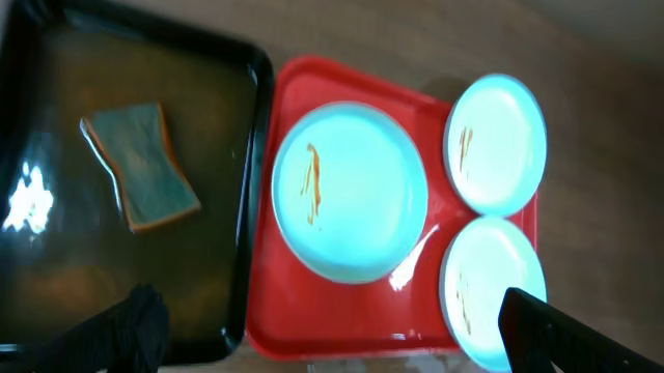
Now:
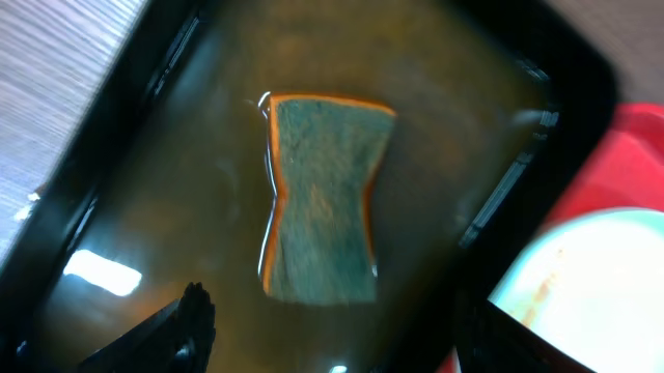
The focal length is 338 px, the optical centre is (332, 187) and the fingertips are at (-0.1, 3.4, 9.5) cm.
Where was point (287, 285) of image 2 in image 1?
[141, 215]
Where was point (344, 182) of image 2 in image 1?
[147, 146]
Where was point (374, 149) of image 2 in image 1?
[154, 123]
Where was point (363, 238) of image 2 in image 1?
[174, 171]
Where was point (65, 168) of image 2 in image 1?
out of view
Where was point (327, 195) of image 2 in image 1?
[140, 155]
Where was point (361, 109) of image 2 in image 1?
[138, 106]
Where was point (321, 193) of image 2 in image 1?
[134, 153]
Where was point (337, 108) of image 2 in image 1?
[123, 110]
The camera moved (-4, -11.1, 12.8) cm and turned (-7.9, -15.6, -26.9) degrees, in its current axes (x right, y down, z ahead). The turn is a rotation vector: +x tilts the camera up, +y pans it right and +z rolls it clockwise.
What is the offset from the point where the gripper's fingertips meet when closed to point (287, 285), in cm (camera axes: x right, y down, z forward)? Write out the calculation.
Match in image 1: (141, 215)
Lens distortion: small
Corrected for the turn = (141, 215) rotated by (7.9, 15.6, 26.9) degrees = (261, 108)
Parallax in y = 108 - 285 = -177 px
Pixels from centre = 108 - 187 = -79 px
Depth = (focal length × move down - pixels from centre × move ahead) / parallax = (338 × (-11.1) - (-79) × 12.8) / (-177) = (-3751.8 - (-1011.2)) / (-177) = -2740.6 / (-177) = 15.5 cm
Right of the camera = (x - centre x) × depth / focal length = (287 - 332) × 15.5 / 338 = -2.1 cm
Down from the camera = (y - centre y) × depth / focal length = (285 - 187) × 15.5 / 338 = 4.5 cm
From the fingertips = (right, down, depth) - fingertips = (-2.1, 4.5, 15.5) - (-0.1, 3.4, 9.5) = (-2.0, 1.1, 6.0) cm
Between the fingers? no
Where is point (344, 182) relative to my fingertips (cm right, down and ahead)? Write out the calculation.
Match in image 1: (147, 146)
Lens distortion: small
Corrected for the turn = (147, 146) rotated by (7.9, 15.6, 26.9) degrees = (291, 49)
Parallax in y = 49 - 182 = -133 px
Pixels from centre = 49 - 187 = -138 px
Depth = (focal length × move down - pixels from centre × move ahead) / parallax = (338 × (-11.1) - (-138) × 12.8) / (-133) = (-3751.8 - (-1766.4)) / (-133) = -1985.4 / (-133) = 14.9 cm
Right of the camera = (x - centre x) × depth / focal length = (344 - 332) × 14.9 / 338 = 0.5 cm
Down from the camera = (y - centre y) × depth / focal length = (182 - 187) × 14.9 / 338 = -0.2 cm
From the fingertips = (right, down, depth) - fingertips = (0.5, -0.2, 14.9) - (-0.1, 3.4, 9.5) = (0.6, -3.6, 5.4) cm
Between the fingers? no
